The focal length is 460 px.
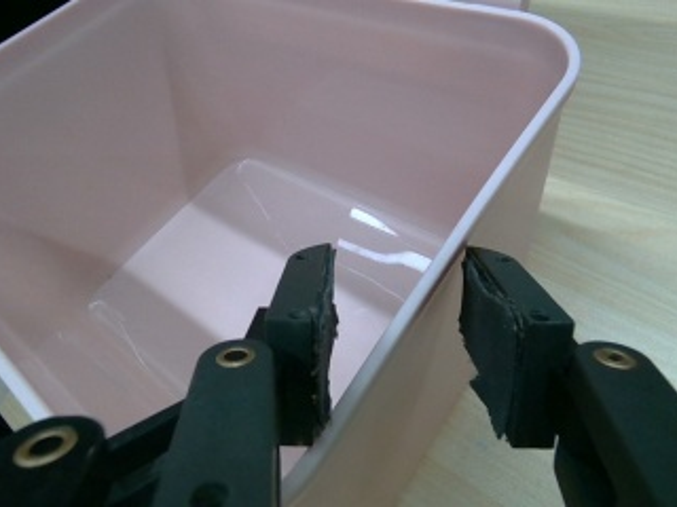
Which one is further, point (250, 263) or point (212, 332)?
point (250, 263)

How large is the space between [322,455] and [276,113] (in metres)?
0.23

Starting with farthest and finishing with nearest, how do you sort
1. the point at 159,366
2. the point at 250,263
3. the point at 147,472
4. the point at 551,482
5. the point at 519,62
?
the point at 250,263, the point at 159,366, the point at 551,482, the point at 519,62, the point at 147,472

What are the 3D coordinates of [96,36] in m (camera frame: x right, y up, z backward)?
(-0.115, 0.103, -0.222)

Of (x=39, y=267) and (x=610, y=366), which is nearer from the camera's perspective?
(x=610, y=366)

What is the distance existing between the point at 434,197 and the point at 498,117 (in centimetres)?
7.0

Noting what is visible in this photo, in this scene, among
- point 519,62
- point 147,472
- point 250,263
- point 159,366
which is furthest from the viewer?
point 250,263

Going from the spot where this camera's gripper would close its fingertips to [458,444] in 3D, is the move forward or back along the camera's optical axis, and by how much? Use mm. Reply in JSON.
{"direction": "forward", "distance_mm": 76}

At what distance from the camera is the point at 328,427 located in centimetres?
7.4

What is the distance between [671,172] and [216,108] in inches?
10.33

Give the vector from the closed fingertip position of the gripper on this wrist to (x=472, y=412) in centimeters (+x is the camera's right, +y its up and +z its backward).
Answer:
(4.3, -6.2, -8.1)

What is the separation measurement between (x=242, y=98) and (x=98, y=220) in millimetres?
107

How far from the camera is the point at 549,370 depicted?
0.222 feet

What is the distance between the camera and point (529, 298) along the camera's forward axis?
0.238 ft

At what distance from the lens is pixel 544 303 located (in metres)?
0.07

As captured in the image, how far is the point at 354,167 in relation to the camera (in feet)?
0.84

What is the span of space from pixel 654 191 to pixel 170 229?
10.99 inches

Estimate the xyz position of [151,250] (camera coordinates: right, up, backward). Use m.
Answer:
(-0.113, 0.002, -0.285)

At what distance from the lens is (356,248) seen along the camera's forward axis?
255 mm

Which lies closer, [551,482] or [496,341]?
[496,341]

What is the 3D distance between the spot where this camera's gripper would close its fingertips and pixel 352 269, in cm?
13.6

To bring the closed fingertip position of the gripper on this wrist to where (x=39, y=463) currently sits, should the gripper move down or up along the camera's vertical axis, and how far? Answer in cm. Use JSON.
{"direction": "down", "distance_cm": 1.8}

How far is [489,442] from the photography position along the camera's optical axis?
18.5cm

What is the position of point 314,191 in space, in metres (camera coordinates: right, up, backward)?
(-0.015, 0.039, -0.285)

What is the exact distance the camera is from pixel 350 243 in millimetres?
257

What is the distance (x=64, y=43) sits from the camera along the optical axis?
0.21 metres

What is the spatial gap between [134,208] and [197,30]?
0.11m
